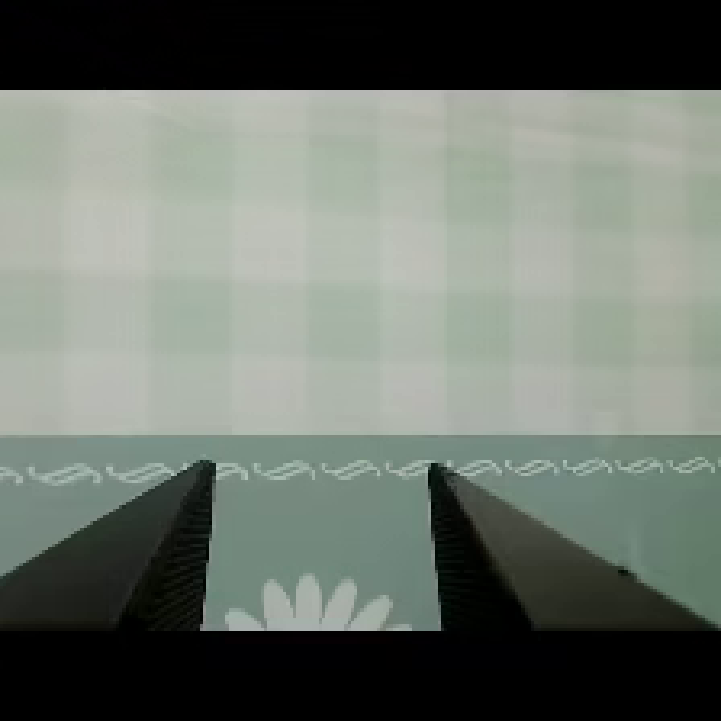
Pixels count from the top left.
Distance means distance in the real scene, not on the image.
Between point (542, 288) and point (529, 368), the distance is 1.8 inches.
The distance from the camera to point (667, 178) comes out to 17.9 inches.
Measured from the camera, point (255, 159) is 15.3 inches away.
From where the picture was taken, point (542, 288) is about 16.9 inches away.
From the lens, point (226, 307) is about 14.9 inches away.
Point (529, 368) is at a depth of 16.7 inches.
